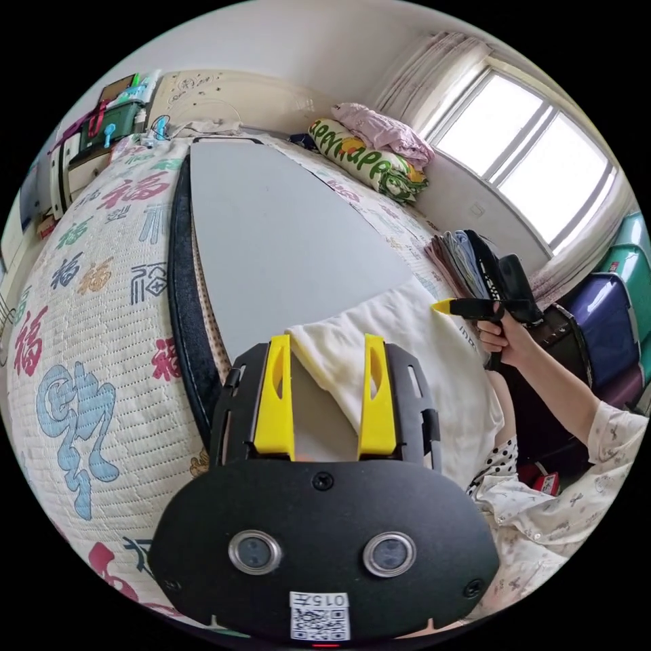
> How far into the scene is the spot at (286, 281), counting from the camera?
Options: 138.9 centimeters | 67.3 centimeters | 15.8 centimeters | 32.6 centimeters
32.6 centimeters
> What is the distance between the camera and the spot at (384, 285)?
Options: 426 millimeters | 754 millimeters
426 millimeters
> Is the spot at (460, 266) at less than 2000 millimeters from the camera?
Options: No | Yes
Yes
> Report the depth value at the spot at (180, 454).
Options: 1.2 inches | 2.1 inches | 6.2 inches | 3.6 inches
6.2 inches
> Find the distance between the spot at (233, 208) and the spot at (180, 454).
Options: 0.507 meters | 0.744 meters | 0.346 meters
0.507 meters
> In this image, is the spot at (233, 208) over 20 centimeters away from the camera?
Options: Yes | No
Yes
